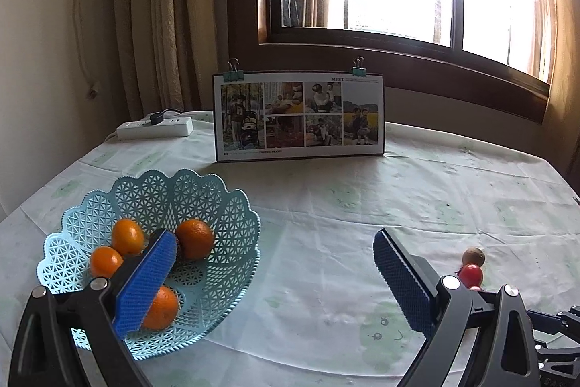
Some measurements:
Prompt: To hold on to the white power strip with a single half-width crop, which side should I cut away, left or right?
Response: right

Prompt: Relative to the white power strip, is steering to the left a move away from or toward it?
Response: toward

